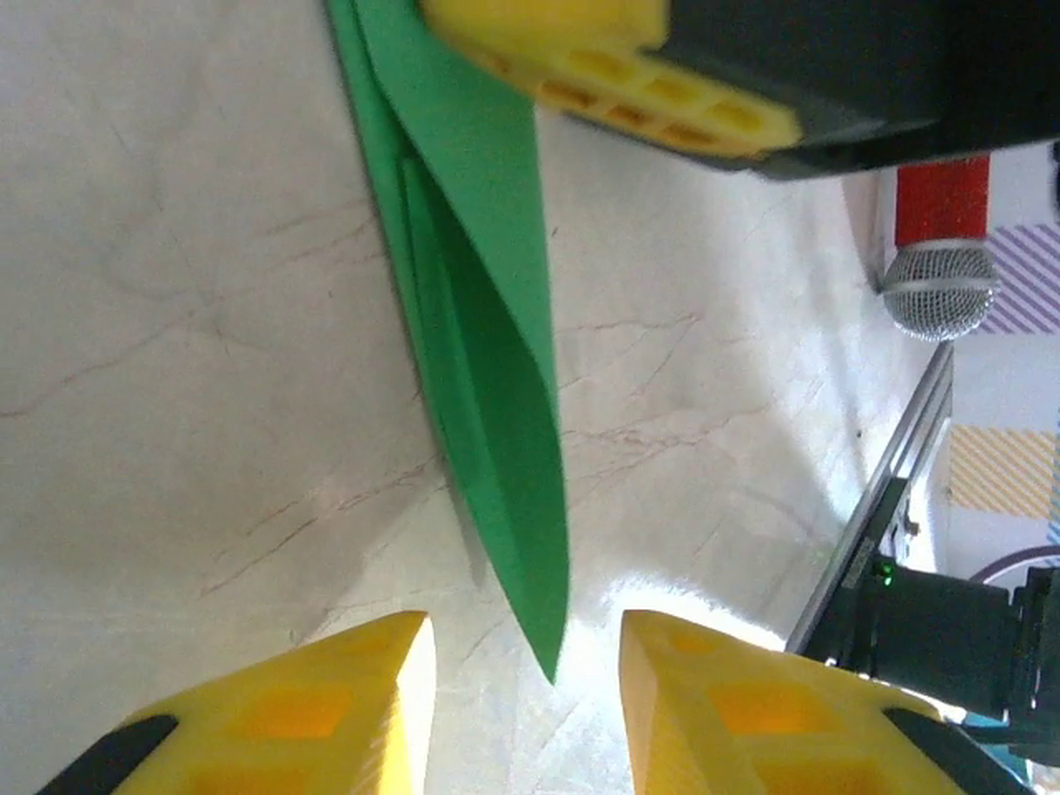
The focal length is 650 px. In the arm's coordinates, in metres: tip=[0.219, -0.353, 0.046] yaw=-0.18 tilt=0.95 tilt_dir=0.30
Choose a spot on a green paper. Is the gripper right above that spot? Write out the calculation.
Green paper: pixel (448, 136)
Where the gripper would land: (395, 599)
Error right in the image ≈ 0.006 m
Error up in the image ≈ 0.077 m
Image right, in the arm's axes = (cos(yaw), sin(yaw)) = (cos(-0.18), sin(-0.18)) = (0.984, -0.179)
Image up, in the arm's axes = (-sin(yaw), cos(yaw)) = (0.179, 0.984)
Move = error right × image right + error up × image up = 0.006 × (0.984, -0.179) + 0.077 × (0.179, 0.984) = (0.020, 0.075) m
Goal = tip + move = (0.219, -0.353) + (0.020, 0.075) = (0.239, -0.278) m
Length of the move = √(0.020² + 0.075²) = 0.078 m
Lined up (within 0.02 m)? 0.078 ≥ 0.02, so no
